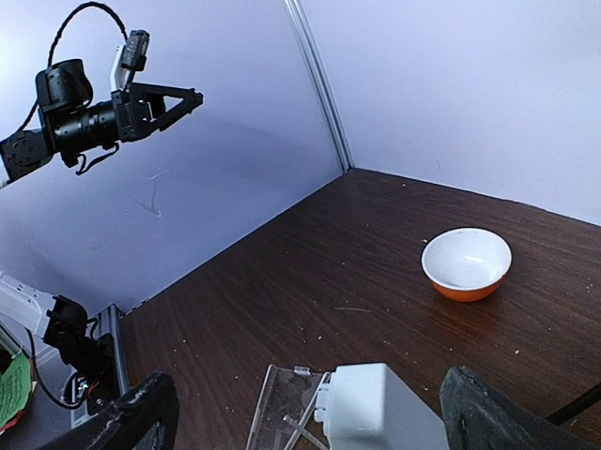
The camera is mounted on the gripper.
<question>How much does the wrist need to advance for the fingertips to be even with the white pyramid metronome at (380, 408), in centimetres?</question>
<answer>Around 1.4cm.</answer>
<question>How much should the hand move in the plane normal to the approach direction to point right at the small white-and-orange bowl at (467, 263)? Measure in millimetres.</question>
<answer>222mm right, then 123mm down.</answer>
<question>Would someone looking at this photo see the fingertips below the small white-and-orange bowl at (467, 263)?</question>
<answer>Yes.</answer>
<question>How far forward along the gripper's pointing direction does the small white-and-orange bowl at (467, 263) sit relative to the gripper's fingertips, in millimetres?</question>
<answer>Around 282mm.</answer>
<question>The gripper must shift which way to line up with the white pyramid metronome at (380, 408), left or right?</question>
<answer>Right.</answer>
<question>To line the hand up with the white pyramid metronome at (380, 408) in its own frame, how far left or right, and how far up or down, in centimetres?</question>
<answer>3.1cm right, then 3.3cm down.</answer>
